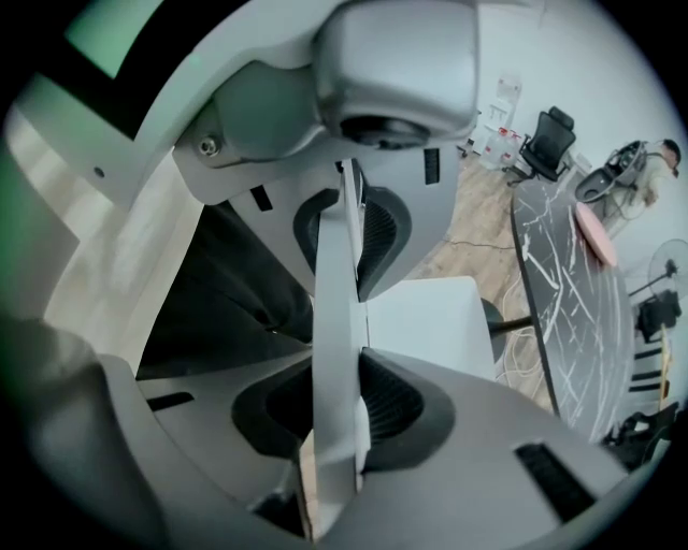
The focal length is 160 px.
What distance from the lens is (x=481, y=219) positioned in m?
1.096

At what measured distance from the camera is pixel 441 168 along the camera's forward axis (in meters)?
0.082

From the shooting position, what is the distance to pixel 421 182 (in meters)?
0.082

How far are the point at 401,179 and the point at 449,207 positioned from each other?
0.035 metres

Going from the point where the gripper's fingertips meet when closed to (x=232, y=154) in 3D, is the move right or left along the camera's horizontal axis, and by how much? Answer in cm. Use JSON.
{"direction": "left", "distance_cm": 6.9}

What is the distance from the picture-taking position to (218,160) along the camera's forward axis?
81 millimetres

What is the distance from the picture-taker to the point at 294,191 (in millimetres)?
83

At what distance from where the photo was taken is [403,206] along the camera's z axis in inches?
3.38

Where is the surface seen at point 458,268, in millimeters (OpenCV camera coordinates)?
(732, -34, 943)

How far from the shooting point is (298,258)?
0.103 m

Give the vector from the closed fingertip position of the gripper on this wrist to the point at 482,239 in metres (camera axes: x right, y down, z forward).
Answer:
(1.041, -0.314, 0.911)

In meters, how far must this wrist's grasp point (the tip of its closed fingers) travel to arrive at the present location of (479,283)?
1.171

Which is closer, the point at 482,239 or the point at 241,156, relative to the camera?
the point at 241,156

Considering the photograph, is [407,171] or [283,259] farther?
[283,259]

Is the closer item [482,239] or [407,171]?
[407,171]

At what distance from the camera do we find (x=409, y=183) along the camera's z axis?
82 mm

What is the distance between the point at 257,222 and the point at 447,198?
0.379 feet

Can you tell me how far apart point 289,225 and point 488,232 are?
1531 millimetres

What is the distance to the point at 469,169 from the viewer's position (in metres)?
1.412

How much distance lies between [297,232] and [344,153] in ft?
0.181

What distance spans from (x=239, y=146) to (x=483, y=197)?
6.247 ft

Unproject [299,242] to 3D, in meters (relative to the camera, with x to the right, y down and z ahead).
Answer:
(-0.029, -0.019, 0.097)

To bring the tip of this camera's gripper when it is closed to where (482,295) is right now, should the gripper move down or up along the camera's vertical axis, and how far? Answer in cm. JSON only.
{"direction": "down", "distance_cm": 9.1}

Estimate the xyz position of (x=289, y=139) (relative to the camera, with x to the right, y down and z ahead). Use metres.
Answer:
(-0.035, -0.084, 0.082)

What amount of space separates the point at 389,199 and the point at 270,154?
78 millimetres
